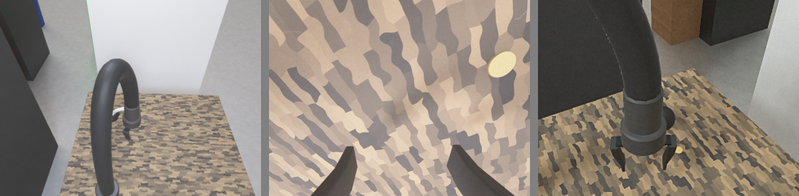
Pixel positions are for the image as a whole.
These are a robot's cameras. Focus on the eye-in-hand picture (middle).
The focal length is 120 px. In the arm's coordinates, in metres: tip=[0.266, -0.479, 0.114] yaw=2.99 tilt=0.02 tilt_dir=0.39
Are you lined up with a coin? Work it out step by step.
Coin: at (501, 64)
Going straight down, the gripper lands at: (399, 129)
Gap right in the image ≈ 0.074 m
Gap up in the image ≈ 0.062 m
Image right, in the arm's axes = (cos(yaw), sin(yaw)) = (cos(2.99), sin(2.99)) = (-0.989, 0.151)
Image up, in the arm's axes = (-sin(yaw), cos(yaw)) = (-0.151, -0.989)
Move = gap right × image right + gap up × image up = 0.074 × (-0.989, 0.151) + 0.062 × (-0.151, -0.989) = (-0.083, -0.050) m
Target = tip + move = (0.266, -0.479) + (-0.083, -0.050) = (0.183, -0.529) m
Length of the move = √((-0.083)² + (-0.050)²) = 0.097 m
Lined up (within 0.02 m)? 0.097 ≥ 0.02, so no
